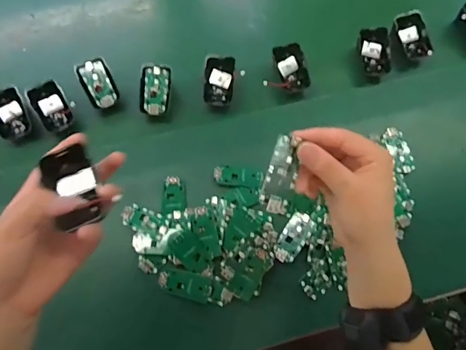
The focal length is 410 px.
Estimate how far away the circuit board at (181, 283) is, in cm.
49.2
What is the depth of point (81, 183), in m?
0.32
